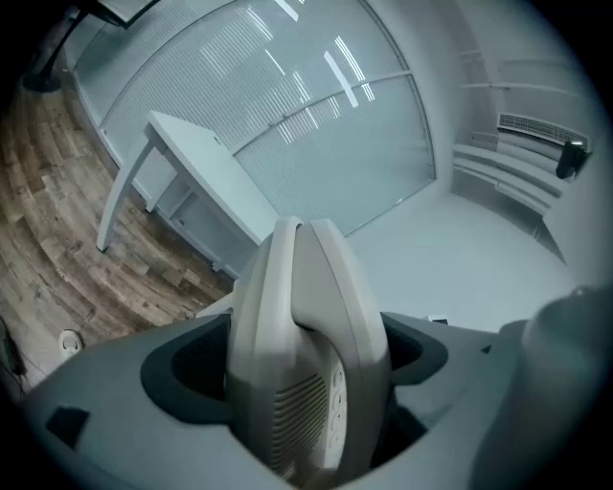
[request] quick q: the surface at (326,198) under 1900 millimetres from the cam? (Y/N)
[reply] Y
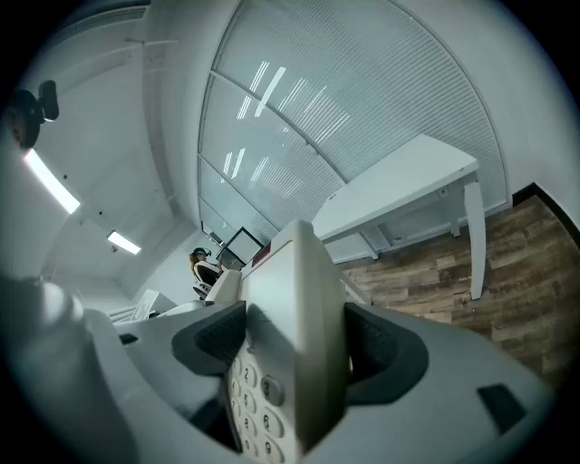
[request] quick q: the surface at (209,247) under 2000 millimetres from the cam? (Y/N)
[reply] N
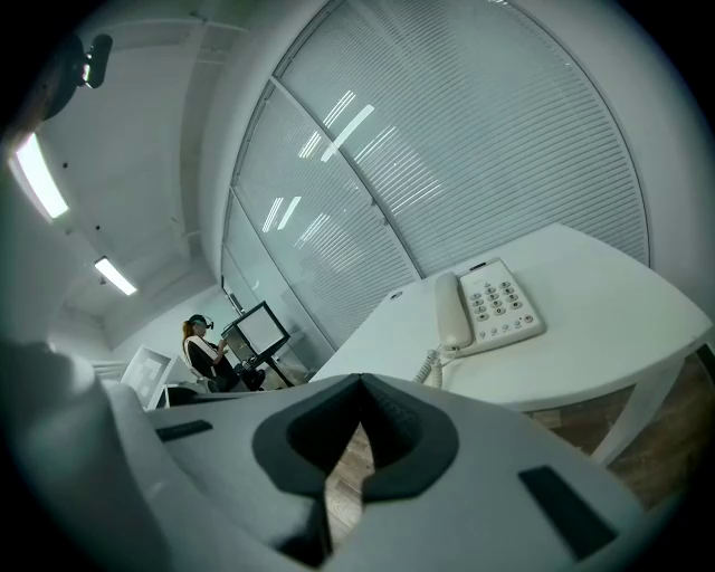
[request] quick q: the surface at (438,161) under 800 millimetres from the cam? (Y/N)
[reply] Y
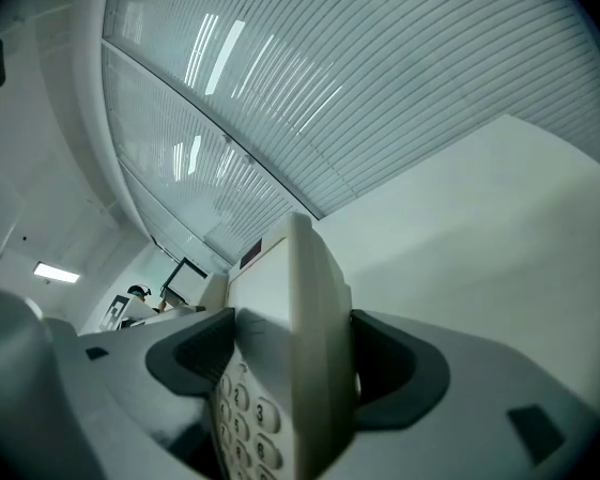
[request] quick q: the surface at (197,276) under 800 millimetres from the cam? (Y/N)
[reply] N
